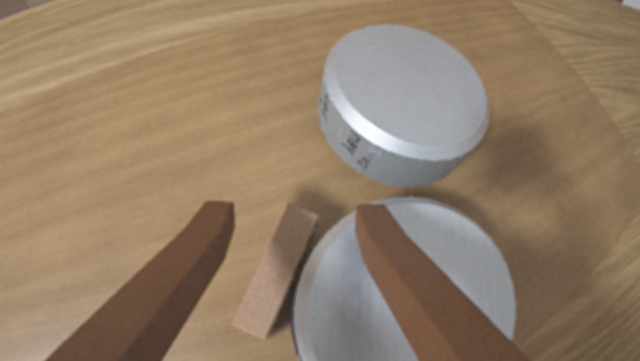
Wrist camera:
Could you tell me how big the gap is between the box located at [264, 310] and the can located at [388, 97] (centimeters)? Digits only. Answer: 3
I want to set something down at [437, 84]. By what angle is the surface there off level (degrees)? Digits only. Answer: 0
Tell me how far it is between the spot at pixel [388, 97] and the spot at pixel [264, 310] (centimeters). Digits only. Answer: 10
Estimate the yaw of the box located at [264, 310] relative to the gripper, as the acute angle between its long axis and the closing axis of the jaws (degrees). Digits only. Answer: 69
